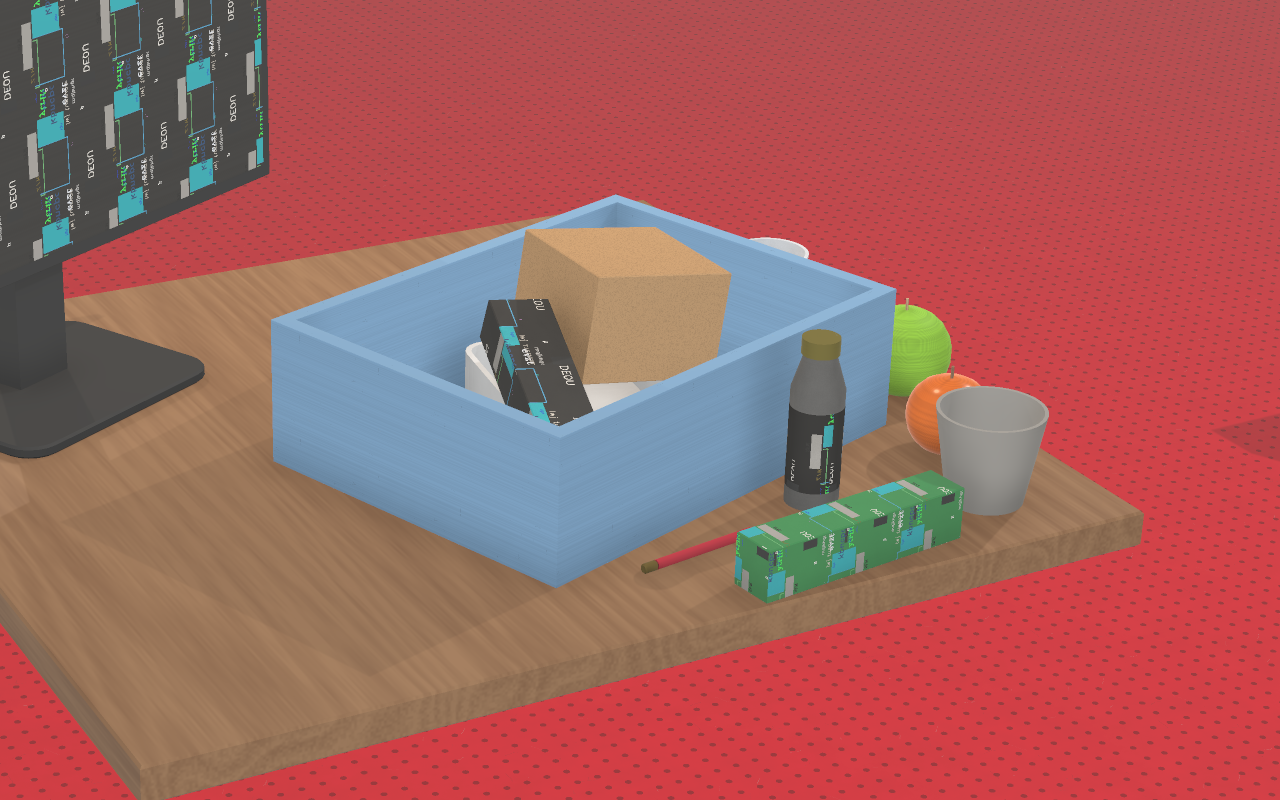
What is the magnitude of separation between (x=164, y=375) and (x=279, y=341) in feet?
0.668

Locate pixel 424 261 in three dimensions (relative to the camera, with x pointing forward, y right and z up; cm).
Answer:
(266.4, -19.8, 12.7)

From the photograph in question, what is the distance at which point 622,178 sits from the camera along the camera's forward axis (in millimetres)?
4714

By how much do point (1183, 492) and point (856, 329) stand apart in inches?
60.00

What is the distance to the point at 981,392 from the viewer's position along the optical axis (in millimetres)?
2259

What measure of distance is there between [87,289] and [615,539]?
2.231m

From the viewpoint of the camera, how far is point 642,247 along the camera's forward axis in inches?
91.24

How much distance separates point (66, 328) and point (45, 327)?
112 millimetres

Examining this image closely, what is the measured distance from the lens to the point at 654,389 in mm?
2125

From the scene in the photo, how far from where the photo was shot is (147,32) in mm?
2357

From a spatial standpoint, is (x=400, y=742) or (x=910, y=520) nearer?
(x=910, y=520)

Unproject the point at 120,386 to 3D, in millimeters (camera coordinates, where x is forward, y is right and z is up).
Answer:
(2362, -424, 11)

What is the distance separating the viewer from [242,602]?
205.6cm

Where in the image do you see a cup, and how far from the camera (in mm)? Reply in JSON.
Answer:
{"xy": [990, 445], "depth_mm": 2189}

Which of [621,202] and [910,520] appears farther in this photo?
[621,202]

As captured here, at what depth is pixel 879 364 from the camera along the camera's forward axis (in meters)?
2.337

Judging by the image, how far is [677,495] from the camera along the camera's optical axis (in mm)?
2174

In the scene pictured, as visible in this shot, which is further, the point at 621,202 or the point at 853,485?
the point at 621,202
